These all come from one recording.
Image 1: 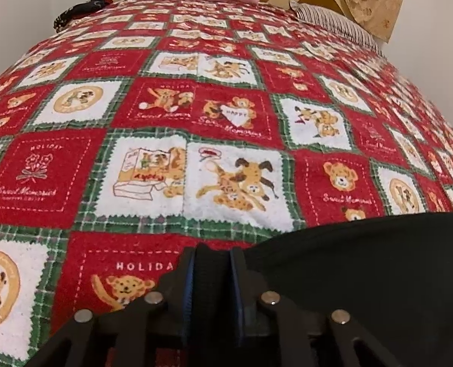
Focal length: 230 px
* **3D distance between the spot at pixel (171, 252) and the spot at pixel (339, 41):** 105.8 centimeters
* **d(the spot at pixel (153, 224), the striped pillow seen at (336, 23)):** 153.5 centimeters
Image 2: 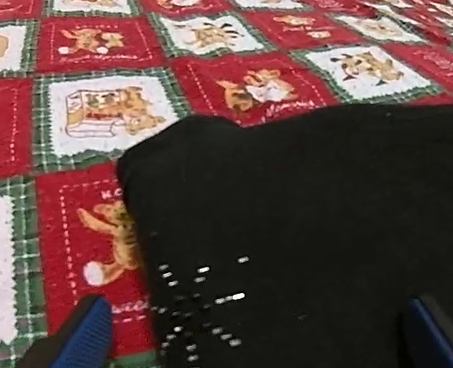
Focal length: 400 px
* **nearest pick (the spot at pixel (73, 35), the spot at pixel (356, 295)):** the spot at pixel (356, 295)
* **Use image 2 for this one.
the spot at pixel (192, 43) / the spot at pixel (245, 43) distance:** 4.2 centimeters
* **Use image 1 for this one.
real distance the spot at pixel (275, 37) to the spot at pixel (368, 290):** 58.0 centimeters
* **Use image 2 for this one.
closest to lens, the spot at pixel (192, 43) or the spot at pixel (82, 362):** the spot at pixel (82, 362)
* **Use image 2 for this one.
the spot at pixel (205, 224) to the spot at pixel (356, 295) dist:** 5.4 centimeters
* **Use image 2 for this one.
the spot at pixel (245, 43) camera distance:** 30.9 centimeters
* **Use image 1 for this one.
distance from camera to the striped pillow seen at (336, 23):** 103.7 centimeters
